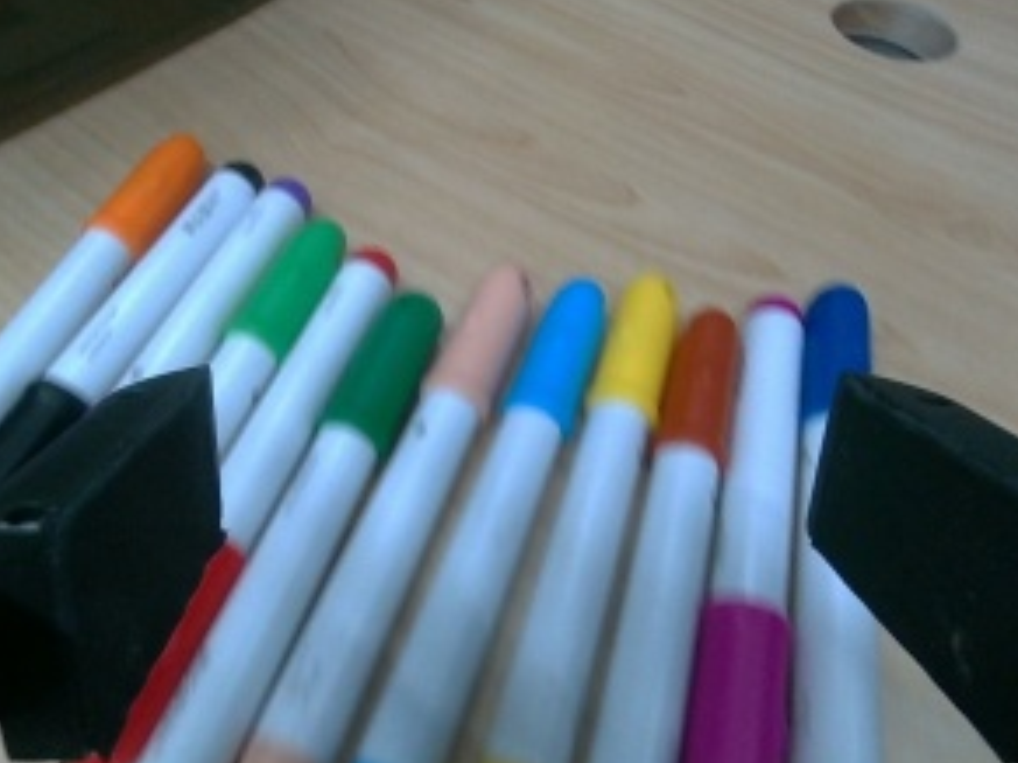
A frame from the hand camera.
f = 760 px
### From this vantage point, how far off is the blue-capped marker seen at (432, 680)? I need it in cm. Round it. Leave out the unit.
14

